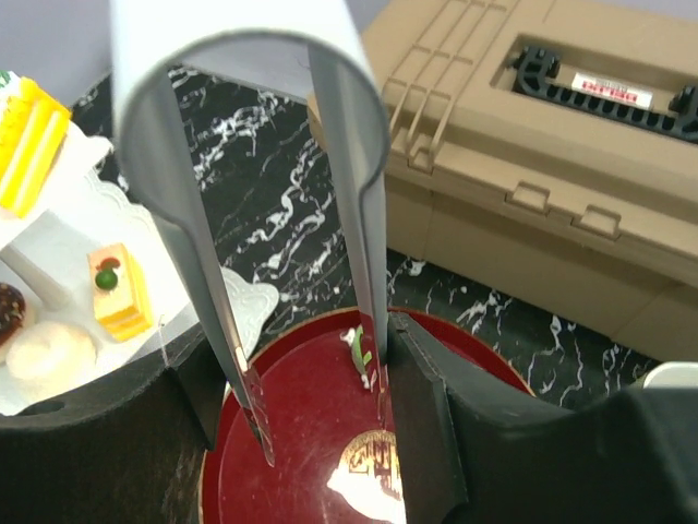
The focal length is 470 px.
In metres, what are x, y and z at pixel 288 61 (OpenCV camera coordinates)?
(-0.087, -0.288, 0.680)

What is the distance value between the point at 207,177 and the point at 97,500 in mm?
584

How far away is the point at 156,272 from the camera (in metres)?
0.355

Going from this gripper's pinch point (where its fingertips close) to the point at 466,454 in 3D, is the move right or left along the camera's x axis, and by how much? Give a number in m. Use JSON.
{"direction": "right", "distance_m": 0.029}

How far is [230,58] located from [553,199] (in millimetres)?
559

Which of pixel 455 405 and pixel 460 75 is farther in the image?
pixel 460 75

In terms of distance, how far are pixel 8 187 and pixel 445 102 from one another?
28.4cm

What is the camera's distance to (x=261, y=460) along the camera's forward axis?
0.414 metres

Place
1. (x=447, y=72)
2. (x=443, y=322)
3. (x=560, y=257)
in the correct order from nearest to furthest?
(x=447, y=72), (x=560, y=257), (x=443, y=322)

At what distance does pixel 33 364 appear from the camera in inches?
11.83

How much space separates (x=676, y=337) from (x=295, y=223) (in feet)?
1.295

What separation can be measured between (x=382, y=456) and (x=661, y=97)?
36.8cm

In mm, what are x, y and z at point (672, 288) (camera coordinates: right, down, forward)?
(250, 21, 371)

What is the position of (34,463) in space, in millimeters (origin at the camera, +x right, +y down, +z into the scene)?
(-33, 21, 48)

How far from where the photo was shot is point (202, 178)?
606 mm

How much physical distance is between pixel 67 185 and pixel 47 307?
0.138 meters

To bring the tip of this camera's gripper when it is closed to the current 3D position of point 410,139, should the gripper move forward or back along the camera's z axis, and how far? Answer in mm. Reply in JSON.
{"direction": "forward", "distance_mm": 209}

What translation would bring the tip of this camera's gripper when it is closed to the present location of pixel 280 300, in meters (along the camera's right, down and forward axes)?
(-0.060, 0.023, 0.358)

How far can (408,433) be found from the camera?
0.340ft

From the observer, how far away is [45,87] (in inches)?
27.53

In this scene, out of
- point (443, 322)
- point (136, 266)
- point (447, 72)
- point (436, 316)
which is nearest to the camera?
point (136, 266)

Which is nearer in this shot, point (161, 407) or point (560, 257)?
point (161, 407)

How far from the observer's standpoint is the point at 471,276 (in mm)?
501

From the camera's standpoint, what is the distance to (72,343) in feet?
1.024

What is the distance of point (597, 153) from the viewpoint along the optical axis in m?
0.322

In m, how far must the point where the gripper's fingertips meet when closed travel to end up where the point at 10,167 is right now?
0.199
